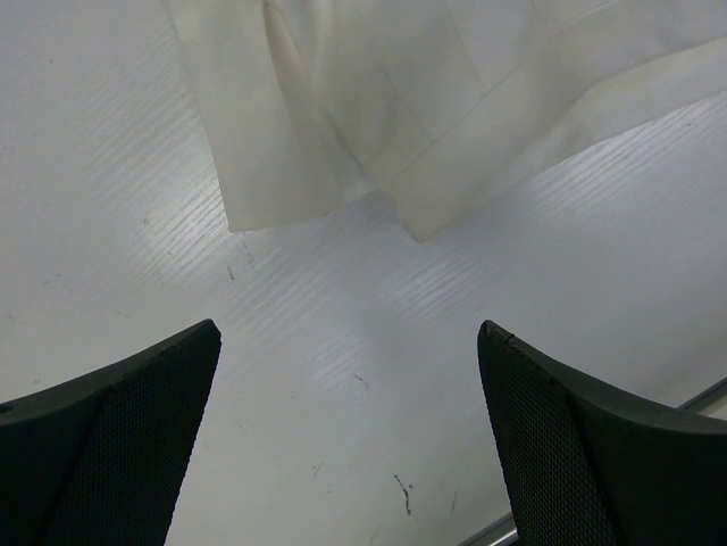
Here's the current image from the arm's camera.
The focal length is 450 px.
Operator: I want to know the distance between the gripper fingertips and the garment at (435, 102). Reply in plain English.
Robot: Around 14.1 cm to the garment.
